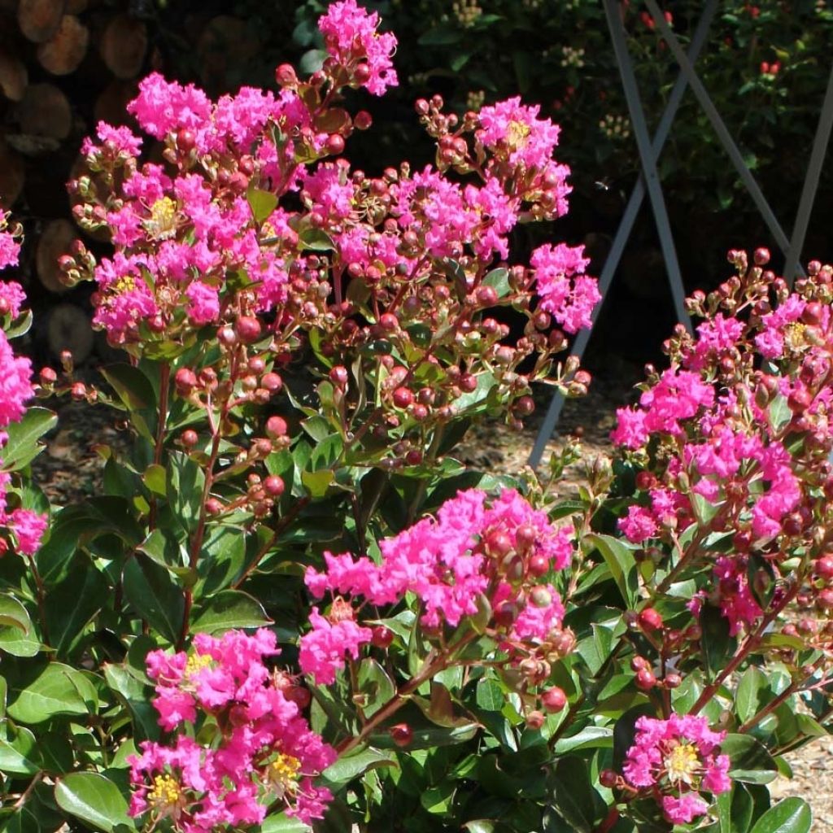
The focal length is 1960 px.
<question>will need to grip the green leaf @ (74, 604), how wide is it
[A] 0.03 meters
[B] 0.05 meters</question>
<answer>[A] 0.03 meters</answer>
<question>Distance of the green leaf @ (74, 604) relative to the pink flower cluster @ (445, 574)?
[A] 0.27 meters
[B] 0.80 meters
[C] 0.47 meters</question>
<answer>[A] 0.27 meters</answer>
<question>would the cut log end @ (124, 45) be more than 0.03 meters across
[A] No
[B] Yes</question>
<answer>[B] Yes</answer>
